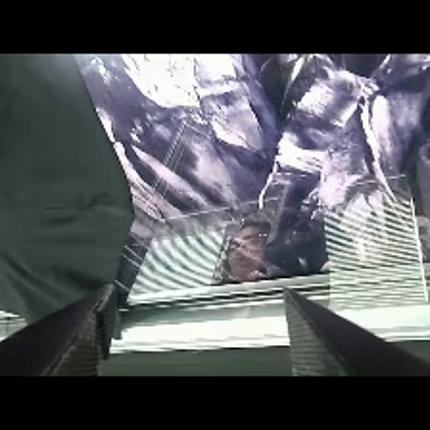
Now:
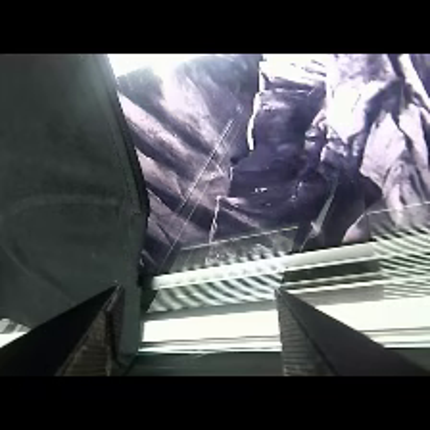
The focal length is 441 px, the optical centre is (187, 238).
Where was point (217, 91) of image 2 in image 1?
[241, 169]
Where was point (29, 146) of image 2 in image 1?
[72, 194]
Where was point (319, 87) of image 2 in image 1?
[316, 174]
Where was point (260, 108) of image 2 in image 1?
[271, 183]
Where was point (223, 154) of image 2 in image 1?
[238, 210]
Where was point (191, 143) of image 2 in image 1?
[214, 201]
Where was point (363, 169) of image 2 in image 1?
[340, 226]
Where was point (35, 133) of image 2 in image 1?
[80, 185]
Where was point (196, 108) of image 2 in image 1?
[223, 179]
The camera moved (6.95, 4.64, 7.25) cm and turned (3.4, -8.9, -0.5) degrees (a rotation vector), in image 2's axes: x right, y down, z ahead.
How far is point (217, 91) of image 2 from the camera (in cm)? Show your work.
Match in image 1: (241, 169)
Lens distortion: small
Without the rotation = (241, 169) rotated by (-3.4, 8.9, 0.5) degrees = (312, 195)
Shift in y = 195 - 91 = 104 px
Pixels from centre = 195 - 238 = -43 px
Depth = (focal length * move down - pixels from centre * move ahead) / shift = (441 * 4.64 - (-43) * 7.25) / 104 = (2046.24 - (-311.75)) / 104 = 2357.99 / 104 = 22.7 cm
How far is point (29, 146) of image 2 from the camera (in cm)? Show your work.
Match in image 1: (72, 194)
Lens distortion: small
Without the rotation = (72, 194) rotated by (-3.4, 8.9, 0.5) degrees = (143, 221)
Shift in x = 143 - 29 = 114 px
Pixels from centre = 143 - 187 = -44 px
Depth = (focal length * move right - pixels from centre * move ahead) / shift = (441 * 6.95 - (-44) * 7.25) / 114 = (3064.95 - (-319)) / 114 = 3383.95 / 114 = 29.7 cm
